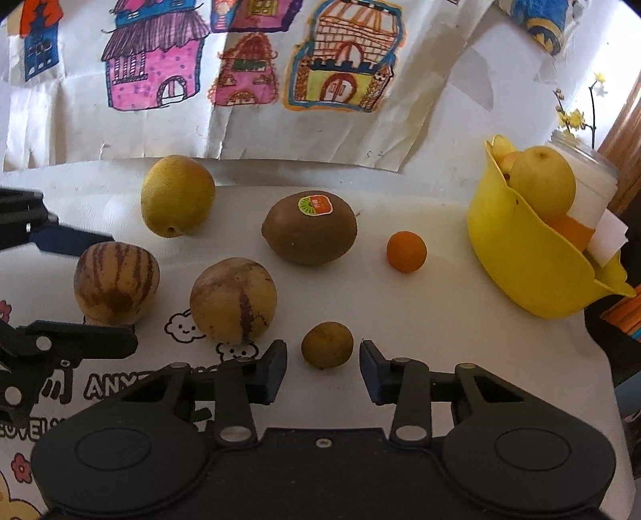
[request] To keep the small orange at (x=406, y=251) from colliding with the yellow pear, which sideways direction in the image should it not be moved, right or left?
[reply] Left
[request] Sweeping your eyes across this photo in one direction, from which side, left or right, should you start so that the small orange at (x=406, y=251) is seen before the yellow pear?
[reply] Right
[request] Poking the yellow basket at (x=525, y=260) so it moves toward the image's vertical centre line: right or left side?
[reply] Right
